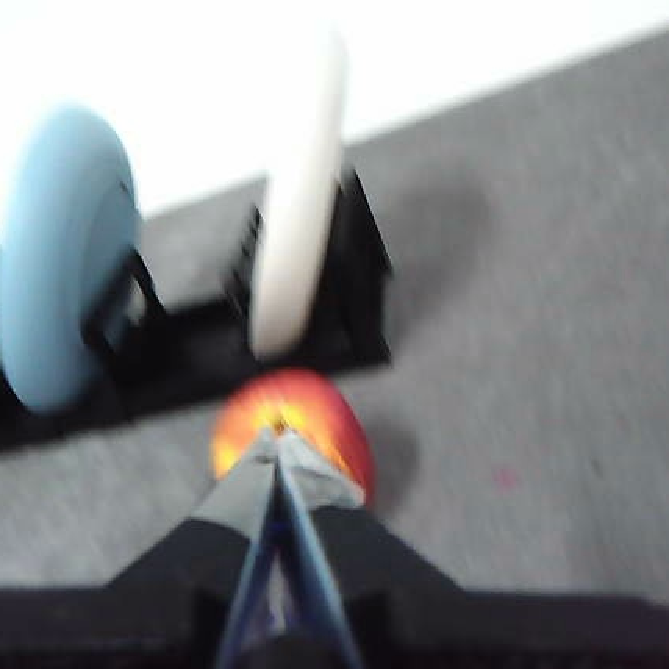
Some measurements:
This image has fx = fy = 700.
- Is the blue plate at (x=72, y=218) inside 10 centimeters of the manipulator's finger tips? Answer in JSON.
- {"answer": false}
